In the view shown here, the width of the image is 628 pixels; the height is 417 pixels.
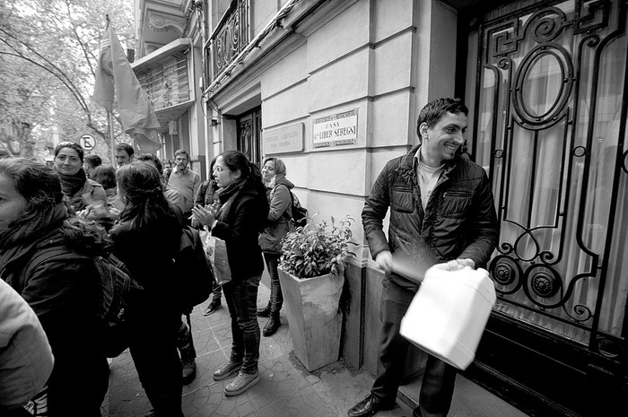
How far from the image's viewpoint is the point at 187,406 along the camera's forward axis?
2615 millimetres

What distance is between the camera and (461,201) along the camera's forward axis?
74.7 inches

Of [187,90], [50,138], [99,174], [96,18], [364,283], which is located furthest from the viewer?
[50,138]

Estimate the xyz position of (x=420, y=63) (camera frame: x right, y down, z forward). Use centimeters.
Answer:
(87, -119, 250)

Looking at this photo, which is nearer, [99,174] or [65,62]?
[99,174]

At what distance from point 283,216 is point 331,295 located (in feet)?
3.89

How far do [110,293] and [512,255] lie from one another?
9.02 feet

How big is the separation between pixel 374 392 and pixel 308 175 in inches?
96.9

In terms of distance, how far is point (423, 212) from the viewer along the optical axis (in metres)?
2.00

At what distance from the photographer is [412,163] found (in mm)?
2090

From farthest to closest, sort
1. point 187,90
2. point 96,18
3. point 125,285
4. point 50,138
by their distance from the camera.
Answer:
point 50,138 > point 96,18 > point 187,90 > point 125,285

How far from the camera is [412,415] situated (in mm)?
2365

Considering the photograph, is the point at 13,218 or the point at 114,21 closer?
the point at 13,218

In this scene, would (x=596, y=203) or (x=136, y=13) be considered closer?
(x=596, y=203)

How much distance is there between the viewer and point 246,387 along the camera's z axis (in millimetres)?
2760

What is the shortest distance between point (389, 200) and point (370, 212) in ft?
0.53

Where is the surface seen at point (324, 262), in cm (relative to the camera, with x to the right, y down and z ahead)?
(10, 51, 291)

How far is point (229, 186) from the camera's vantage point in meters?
2.58

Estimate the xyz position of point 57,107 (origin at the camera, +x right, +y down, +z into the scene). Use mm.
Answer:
(-16378, -6482, 19578)

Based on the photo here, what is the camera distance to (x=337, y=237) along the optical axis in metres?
3.02

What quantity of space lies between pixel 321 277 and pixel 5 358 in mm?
2120

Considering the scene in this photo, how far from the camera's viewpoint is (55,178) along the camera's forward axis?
1596mm

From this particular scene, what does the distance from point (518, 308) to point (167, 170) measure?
33.2ft
